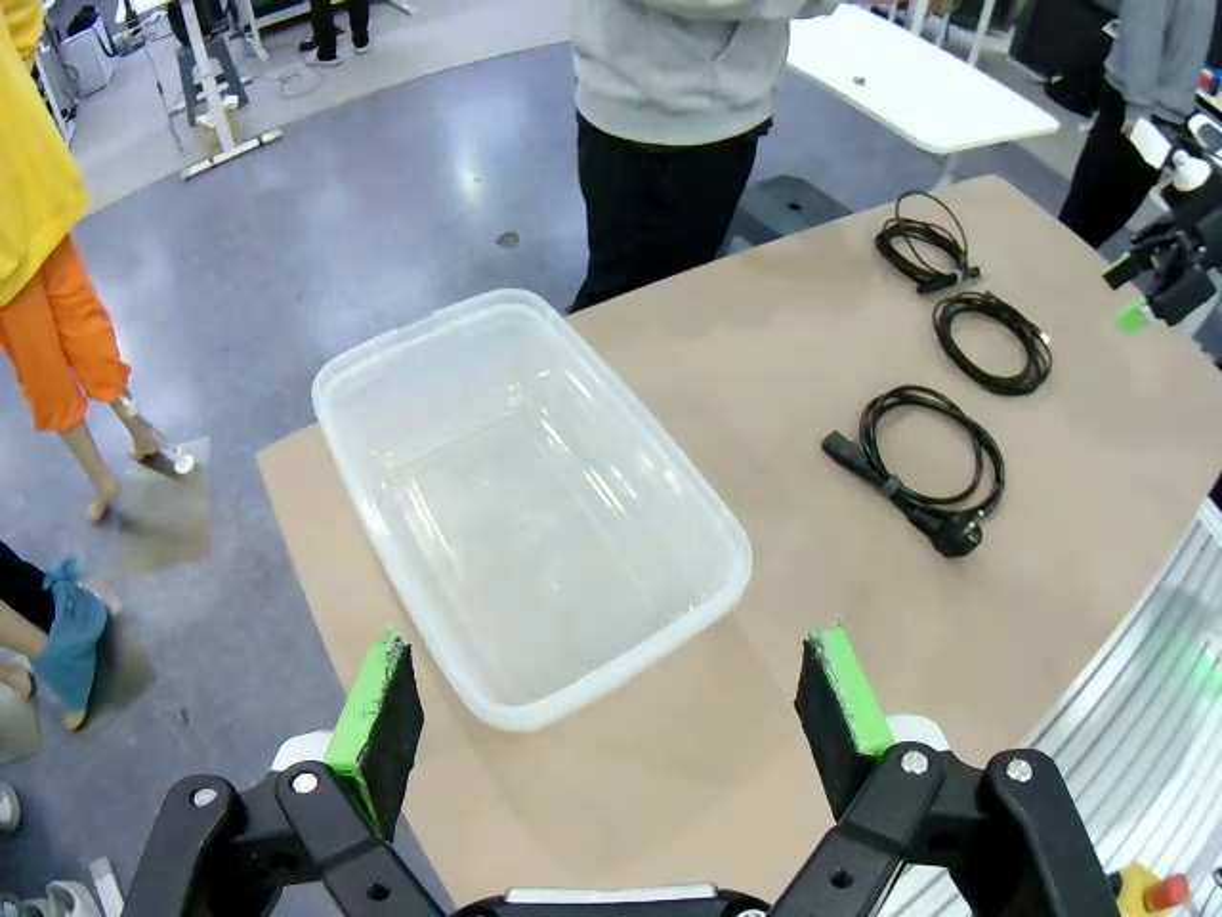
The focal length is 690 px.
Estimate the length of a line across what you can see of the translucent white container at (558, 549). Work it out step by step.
Real size ≈ 21.3 cm
Edges: (391, 577), (645, 411)
Size in the image = √((645 − 391)² + (577 − 411)²) = 303 px
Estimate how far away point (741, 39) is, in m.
0.722
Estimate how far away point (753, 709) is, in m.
0.495
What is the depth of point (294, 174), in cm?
243.8
